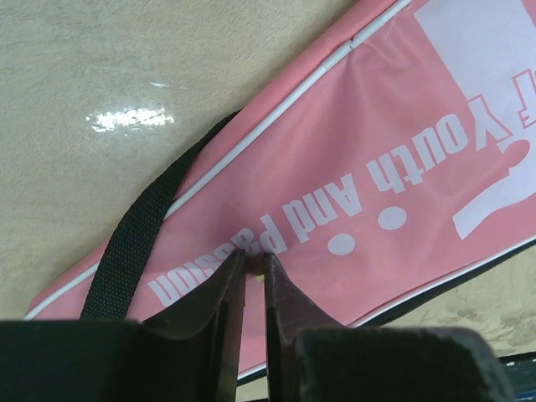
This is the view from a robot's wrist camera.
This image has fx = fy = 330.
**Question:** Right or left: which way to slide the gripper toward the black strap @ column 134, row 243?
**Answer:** left

